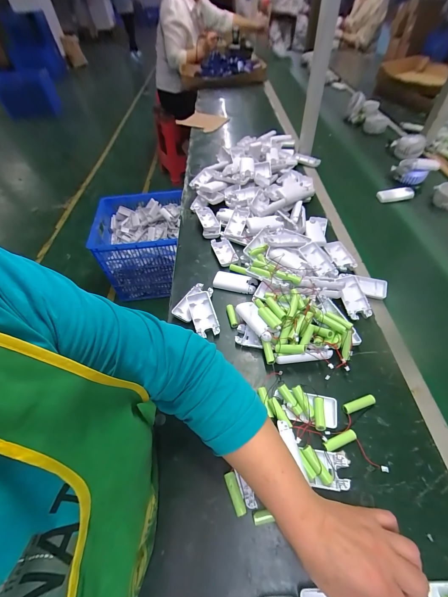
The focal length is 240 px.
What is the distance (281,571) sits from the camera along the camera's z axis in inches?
9.49

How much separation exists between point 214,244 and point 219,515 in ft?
1.799

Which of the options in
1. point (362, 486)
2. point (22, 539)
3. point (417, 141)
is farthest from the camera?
point (417, 141)

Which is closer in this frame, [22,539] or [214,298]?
[22,539]

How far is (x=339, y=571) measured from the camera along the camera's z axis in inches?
7.54

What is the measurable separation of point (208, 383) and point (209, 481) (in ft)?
0.518

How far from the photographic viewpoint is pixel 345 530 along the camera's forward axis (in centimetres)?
21.3

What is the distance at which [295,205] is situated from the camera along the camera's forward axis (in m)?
0.679

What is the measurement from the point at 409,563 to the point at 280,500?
0.132 metres

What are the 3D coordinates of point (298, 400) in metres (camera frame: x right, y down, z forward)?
(0.116, 0.161, 0.354)

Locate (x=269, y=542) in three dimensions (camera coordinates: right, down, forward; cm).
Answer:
(5.6, 30.2, 26.0)

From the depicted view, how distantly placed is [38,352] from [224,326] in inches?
13.46

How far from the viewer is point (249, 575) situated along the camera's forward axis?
0.790 feet

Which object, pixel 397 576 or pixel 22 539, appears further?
pixel 397 576

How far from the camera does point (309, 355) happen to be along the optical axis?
0.385 m

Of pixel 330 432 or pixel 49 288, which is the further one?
pixel 330 432

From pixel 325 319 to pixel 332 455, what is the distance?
0.213 metres

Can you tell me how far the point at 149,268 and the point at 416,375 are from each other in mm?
1279

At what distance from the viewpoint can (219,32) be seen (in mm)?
2212

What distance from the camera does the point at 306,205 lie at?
735 mm

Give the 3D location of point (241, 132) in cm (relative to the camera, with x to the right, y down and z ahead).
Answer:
(8.1, -70.2, 117.7)

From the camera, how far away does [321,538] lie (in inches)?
8.21

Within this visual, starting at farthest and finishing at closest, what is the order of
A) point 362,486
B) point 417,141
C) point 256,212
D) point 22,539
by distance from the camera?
point 417,141 → point 256,212 → point 362,486 → point 22,539
